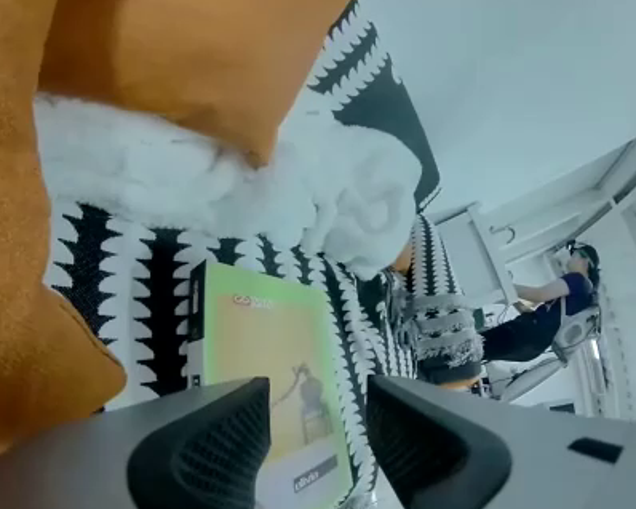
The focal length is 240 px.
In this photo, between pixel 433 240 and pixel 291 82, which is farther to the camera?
pixel 433 240

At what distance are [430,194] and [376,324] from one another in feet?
1.78

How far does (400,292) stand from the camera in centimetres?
70.7

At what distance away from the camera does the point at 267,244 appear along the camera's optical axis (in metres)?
0.32

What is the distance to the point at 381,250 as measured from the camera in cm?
47.0

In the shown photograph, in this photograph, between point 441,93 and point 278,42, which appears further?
point 441,93

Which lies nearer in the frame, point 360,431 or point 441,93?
point 360,431

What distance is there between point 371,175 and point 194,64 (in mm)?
376

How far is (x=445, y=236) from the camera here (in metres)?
1.20

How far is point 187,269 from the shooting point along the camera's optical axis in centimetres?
21.5

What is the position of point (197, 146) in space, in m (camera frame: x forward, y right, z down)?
(0.194, -0.108, -0.097)

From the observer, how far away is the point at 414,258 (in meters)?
0.78

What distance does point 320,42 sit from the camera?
0.17 m

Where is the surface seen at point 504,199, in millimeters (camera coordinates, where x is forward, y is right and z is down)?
(1154, 1044, -314)

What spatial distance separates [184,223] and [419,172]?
21.93 inches

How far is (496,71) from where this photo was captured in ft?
1.44

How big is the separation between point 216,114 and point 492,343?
1.71m

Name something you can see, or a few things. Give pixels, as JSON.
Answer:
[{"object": "book", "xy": [259, 344]}]
